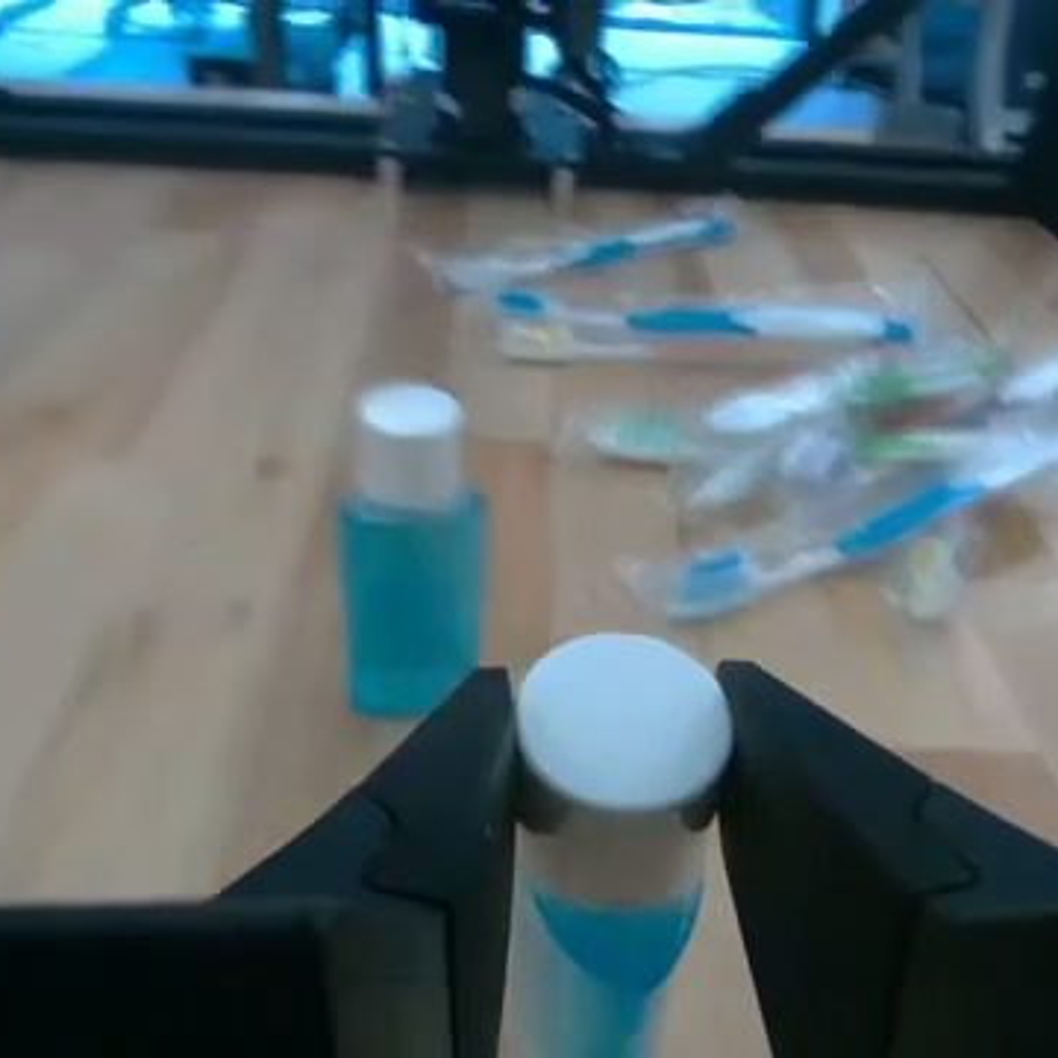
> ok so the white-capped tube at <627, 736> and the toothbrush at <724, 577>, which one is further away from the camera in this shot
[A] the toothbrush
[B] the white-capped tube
[A] the toothbrush
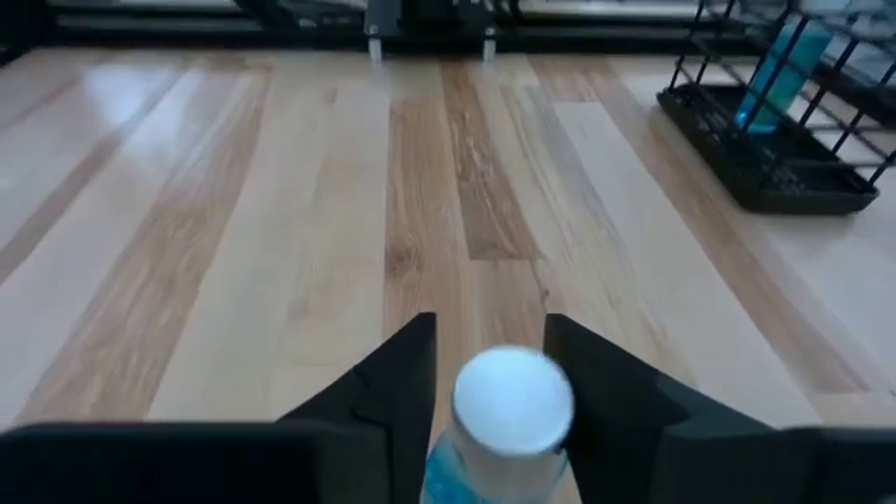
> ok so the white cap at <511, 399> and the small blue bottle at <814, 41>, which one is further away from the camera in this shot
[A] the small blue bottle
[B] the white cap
[A] the small blue bottle
